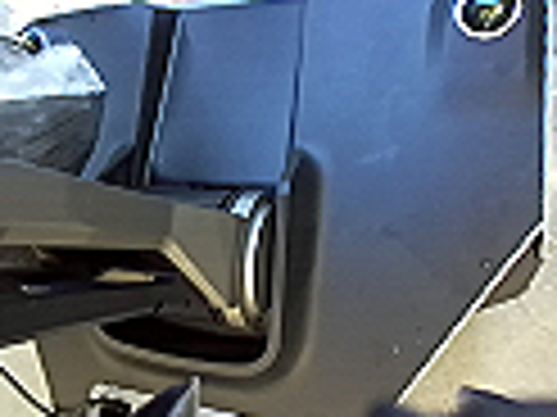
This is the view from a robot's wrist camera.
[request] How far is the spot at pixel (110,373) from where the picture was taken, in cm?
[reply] Somewhere near 48.6 centimeters.
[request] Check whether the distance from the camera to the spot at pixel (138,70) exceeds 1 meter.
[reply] No.
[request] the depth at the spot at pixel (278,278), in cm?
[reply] Its depth is about 38.0 centimeters.
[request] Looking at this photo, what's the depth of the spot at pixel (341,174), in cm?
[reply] Depth: 40.7 centimeters.
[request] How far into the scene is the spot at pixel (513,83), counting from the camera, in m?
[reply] 0.379 meters.
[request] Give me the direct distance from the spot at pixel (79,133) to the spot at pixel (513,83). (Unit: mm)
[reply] 383 millimeters or so.
